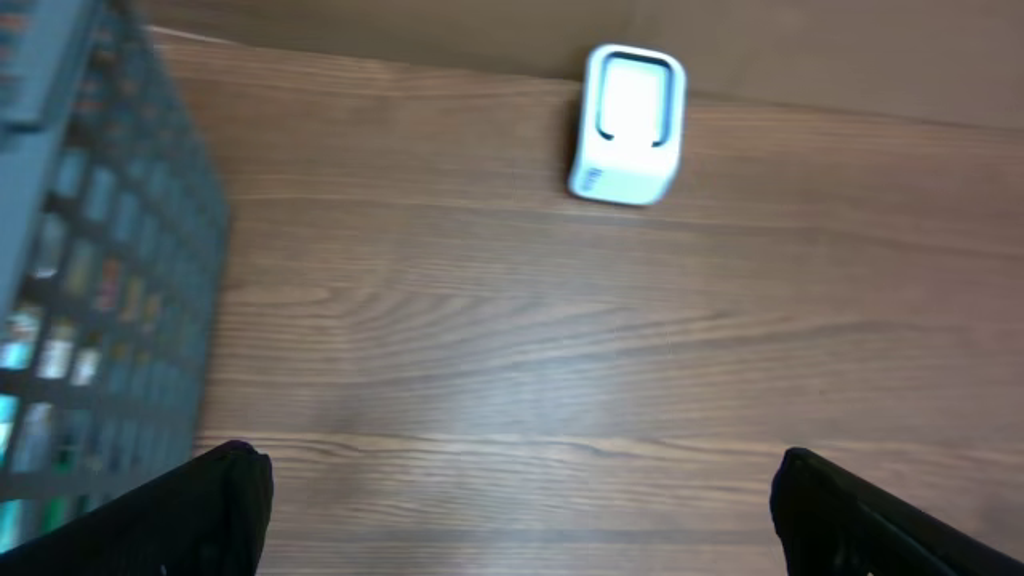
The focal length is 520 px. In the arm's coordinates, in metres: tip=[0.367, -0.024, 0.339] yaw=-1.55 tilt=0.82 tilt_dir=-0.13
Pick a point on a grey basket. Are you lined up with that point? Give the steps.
Grey basket: pixel (112, 197)
Going straight down, the gripper lands at: (442, 477)
Gap right in the picture ≈ -0.172 m
Gap up in the picture ≈ 0.124 m
Picture right, in the arm's axes = (cos(yaw), sin(yaw)) = (cos(-1.55), sin(-1.55)) = (0.021, -1.000)
Picture up, in the arm's axes = (-sin(yaw), cos(yaw)) = (1.000, 0.021)
Move = gap right × picture right + gap up × picture up = -0.172 × (0.021, -1.000) + 0.124 × (1.000, 0.021) = (0.120, 0.175) m
Goal = tip + move = (0.367, -0.024) + (0.120, 0.175) = (0.487, 0.151) m
Length of the move = √(0.120² + 0.175²) = 0.212 m
Lined up (within 0.02 m)? 0.212 ≥ 0.02, so no
